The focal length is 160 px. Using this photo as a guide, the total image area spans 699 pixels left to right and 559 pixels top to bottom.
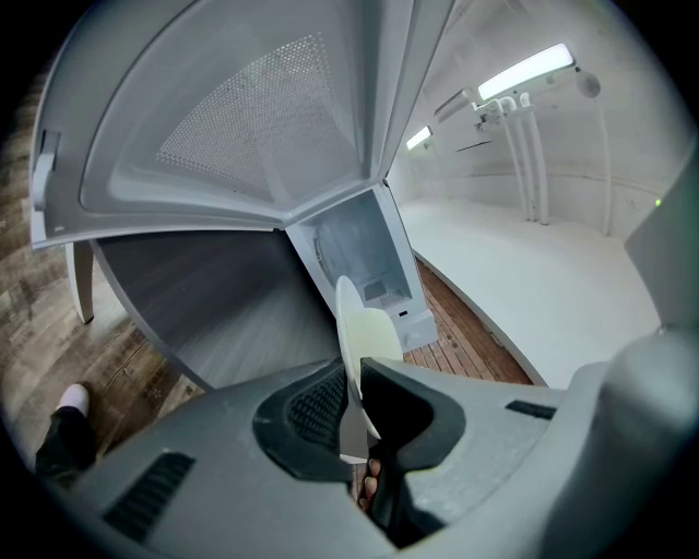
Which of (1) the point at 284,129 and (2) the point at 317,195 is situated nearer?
(1) the point at 284,129

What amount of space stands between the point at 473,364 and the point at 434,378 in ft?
3.274

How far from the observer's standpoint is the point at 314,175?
19.1 cm

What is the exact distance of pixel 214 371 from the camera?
11.3 cm

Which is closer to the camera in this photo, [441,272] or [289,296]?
[289,296]

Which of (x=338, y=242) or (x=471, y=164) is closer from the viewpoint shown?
(x=338, y=242)

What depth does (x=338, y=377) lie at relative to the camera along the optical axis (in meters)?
0.089

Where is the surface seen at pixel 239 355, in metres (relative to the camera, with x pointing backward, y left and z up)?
(-0.149, 0.120, -0.084)

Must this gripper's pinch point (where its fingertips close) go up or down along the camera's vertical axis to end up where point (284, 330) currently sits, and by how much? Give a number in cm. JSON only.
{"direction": "down", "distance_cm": 3.0}

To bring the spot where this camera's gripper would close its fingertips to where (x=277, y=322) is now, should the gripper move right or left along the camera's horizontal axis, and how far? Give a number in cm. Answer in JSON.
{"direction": "left", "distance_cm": 11.9}

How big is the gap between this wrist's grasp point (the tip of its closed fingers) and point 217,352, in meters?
0.138

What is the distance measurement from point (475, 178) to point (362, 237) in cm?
303.7

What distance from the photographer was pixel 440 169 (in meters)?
3.017

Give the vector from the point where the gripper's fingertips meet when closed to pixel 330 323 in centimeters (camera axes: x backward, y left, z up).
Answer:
(-32.0, 6.3, -7.1)

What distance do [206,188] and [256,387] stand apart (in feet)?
0.521

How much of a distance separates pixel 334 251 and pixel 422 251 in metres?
1.469

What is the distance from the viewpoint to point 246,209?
173 millimetres

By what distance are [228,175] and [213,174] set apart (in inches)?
0.60

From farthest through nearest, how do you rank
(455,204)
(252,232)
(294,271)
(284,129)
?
(455,204)
(294,271)
(252,232)
(284,129)

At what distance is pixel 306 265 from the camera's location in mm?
372

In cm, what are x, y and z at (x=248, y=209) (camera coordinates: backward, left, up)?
(-17.7, 12.7, 8.4)

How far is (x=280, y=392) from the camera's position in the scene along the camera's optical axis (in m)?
0.061

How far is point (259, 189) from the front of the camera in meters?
0.163

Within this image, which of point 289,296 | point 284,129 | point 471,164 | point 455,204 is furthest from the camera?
point 455,204

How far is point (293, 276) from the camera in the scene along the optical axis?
33.8 centimetres

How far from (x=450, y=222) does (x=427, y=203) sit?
1.842 meters

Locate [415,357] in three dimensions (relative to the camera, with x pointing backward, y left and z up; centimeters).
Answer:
(-93.0, -40.0, -50.0)
